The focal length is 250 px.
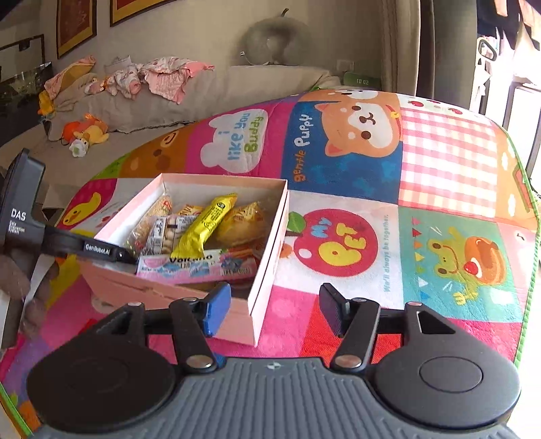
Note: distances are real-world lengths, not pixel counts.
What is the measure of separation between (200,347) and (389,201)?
38.2 centimetres

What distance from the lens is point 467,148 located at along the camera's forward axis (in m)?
0.326

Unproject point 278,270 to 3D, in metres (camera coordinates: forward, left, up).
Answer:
(0.292, -0.004, -0.049)

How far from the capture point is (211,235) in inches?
11.30

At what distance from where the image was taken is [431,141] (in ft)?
1.133

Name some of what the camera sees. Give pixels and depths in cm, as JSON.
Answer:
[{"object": "colourful cartoon play mat", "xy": [440, 203], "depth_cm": 35.0}, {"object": "grey sofa", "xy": [203, 95], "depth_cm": 102.6}]

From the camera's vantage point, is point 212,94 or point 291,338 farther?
point 212,94

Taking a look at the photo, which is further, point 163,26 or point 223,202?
point 163,26

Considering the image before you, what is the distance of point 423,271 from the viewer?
28.1cm

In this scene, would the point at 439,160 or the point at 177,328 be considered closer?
the point at 177,328

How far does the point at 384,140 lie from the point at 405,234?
0.522 feet

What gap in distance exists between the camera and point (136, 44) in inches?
44.21

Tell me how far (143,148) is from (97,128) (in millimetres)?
988

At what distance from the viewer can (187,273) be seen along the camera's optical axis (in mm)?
234

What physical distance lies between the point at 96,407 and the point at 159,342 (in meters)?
0.205

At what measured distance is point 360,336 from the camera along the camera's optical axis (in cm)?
6.8

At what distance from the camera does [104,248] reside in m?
0.205

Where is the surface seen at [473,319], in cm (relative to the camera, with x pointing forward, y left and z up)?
(21.4, -23.4, -10.7)
